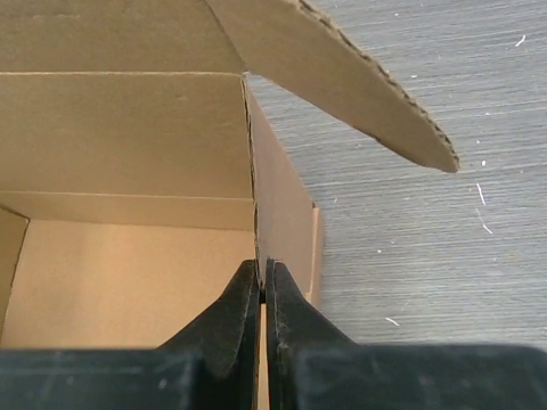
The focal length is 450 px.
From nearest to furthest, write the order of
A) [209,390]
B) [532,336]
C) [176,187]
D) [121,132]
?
[209,390] < [121,132] < [176,187] < [532,336]

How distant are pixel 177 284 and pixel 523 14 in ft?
1.168

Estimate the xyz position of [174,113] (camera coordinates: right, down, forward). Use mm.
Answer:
(-33, -31, 149)

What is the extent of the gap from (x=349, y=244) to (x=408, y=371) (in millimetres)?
304

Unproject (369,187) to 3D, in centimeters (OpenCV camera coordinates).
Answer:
(7.4, -1.3, 34.5)

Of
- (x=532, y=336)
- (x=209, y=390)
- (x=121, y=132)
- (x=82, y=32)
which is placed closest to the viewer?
(x=209, y=390)

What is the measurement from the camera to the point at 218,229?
13.85 inches

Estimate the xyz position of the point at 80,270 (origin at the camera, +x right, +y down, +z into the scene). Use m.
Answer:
(-0.158, 0.054, 0.362)

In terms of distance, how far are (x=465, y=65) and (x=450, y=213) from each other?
0.127 metres

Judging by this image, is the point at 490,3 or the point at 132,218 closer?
the point at 132,218

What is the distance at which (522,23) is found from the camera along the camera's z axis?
36.8cm

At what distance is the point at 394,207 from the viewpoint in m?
0.336

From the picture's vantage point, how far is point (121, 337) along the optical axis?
1.117 feet

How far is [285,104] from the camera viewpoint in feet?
1.246

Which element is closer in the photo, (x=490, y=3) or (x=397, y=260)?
(x=397, y=260)

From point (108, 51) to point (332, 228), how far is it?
0.810ft

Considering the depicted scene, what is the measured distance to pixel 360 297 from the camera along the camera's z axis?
1.047 ft

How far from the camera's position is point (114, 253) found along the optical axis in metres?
0.361

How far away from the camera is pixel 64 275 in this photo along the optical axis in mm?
363

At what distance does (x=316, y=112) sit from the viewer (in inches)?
14.68

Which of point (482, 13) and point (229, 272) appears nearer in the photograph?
point (229, 272)

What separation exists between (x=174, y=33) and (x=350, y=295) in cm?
25.4

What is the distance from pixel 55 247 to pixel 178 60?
31.0 centimetres
